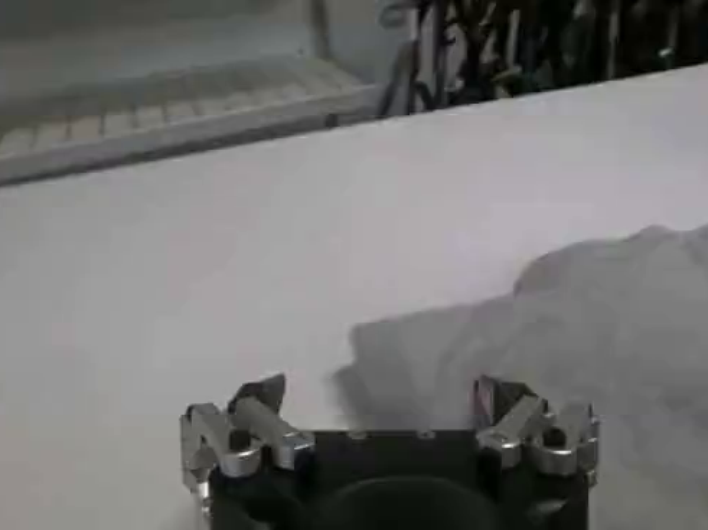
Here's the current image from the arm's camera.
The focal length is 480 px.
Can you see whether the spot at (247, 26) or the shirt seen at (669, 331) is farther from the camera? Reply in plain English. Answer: The spot at (247, 26).
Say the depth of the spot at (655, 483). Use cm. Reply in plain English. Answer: I'd say 21.8 centimeters.
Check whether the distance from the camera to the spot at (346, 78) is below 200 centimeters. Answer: yep
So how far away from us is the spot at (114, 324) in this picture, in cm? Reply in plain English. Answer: Depth: 33.1 centimeters.
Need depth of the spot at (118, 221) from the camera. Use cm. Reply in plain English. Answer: Roughly 45.4 centimeters.
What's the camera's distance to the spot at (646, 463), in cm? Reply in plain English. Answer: It's 22.6 centimeters away.
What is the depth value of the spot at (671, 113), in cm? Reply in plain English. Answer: I'd estimate 60.6 centimeters.
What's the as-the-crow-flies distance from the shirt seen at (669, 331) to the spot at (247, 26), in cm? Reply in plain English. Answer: I get 116.8 centimeters.
